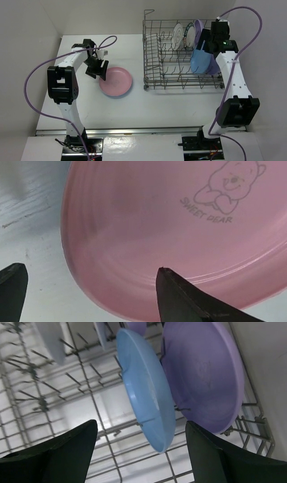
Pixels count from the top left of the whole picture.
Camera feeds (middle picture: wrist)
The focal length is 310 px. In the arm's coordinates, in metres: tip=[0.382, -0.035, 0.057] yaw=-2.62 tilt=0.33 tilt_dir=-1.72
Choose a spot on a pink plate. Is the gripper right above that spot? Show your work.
Pink plate: at (226, 173)
Going straight down, the gripper lands at: (82, 247)
Offset right in the picture: about 0.083 m
Offset up in the picture: about 0.031 m
Picture right, in the arm's axes = (cos(yaw), sin(yaw)) = (cos(-2.62), sin(-2.62)) = (-0.867, -0.498)
Picture up, in the arm's axes = (-sin(yaw), cos(yaw)) = (0.498, -0.867)
Move = offset right * picture right + offset up * picture up = 0.083 * (-0.867, -0.498) + 0.031 * (0.498, -0.867) = (-0.057, -0.068) m
Target = tip + move = (0.382, -0.035) + (-0.057, -0.068) = (0.325, -0.103) m
Length of the move = sqrt((-0.057)^2 + (-0.068)^2) = 0.089 m
Lined up (within 0.02 m)? 0.089 >= 0.02, so no
